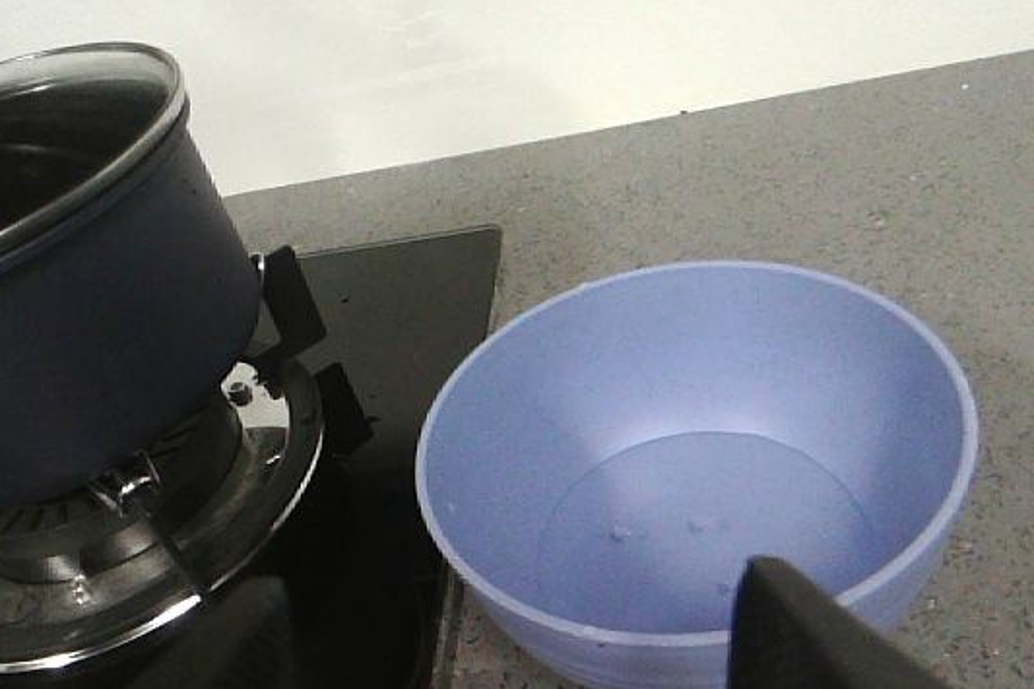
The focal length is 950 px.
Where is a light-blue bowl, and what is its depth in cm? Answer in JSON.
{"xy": [676, 422], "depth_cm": 33.2}
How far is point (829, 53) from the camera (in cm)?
54.5
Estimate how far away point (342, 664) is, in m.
0.307
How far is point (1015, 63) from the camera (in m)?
0.506
